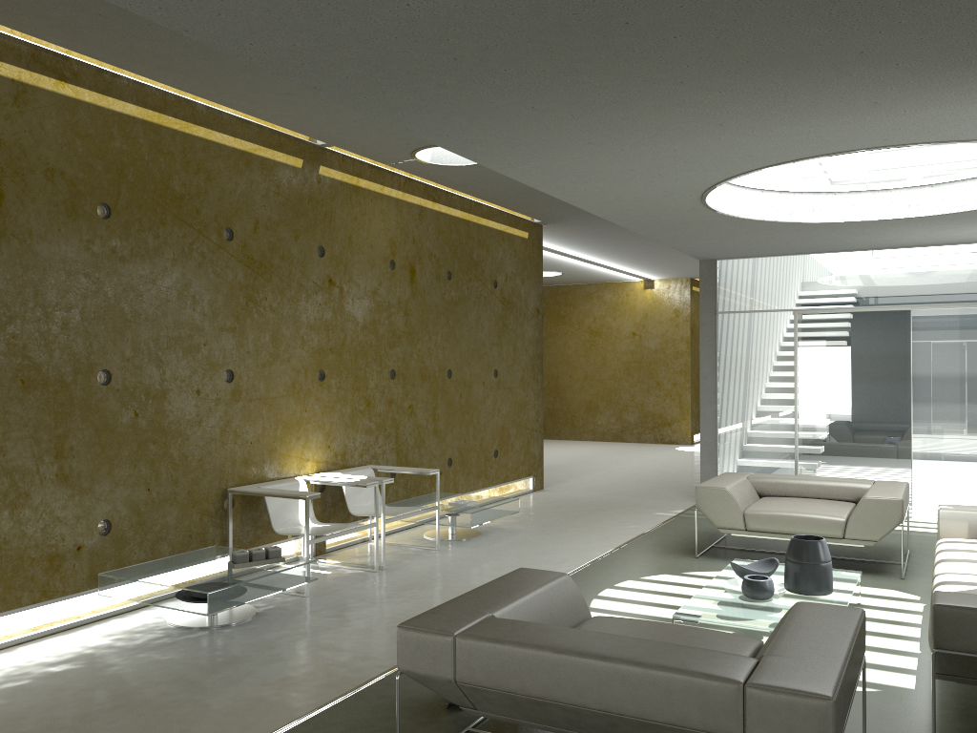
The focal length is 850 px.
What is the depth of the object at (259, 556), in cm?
520.5
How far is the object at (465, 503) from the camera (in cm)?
744.9
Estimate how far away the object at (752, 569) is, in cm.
514.5
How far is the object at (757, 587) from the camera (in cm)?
476.2
